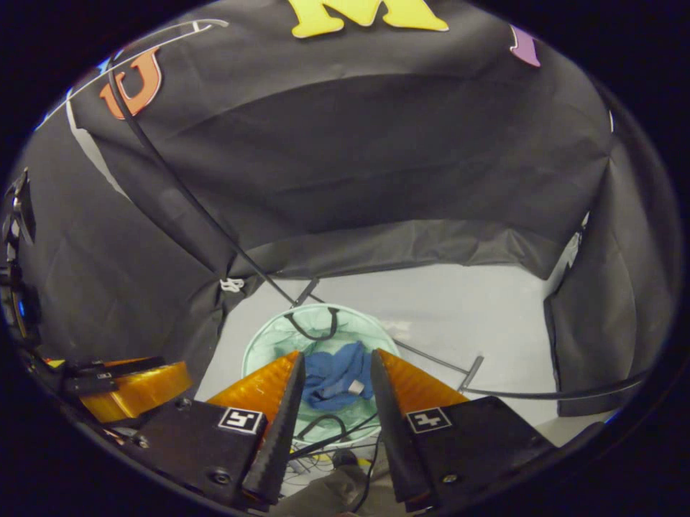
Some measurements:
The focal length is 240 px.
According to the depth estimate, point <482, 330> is 783 mm from the camera.
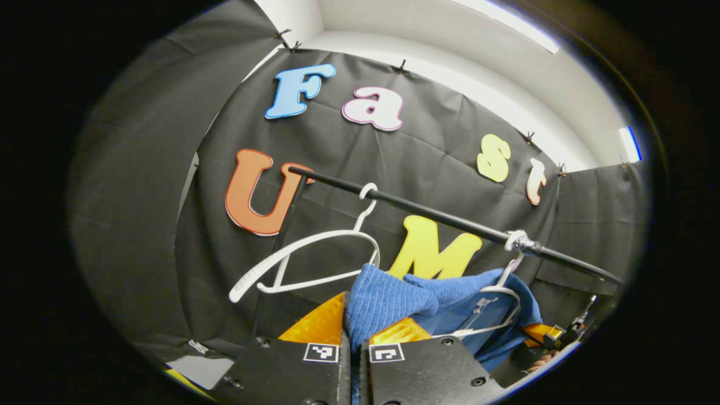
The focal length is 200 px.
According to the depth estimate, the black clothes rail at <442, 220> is 228 mm from the camera.
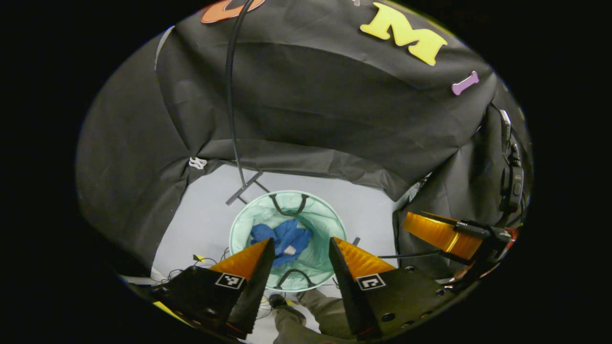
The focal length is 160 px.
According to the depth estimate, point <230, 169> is 1035 mm from the camera.
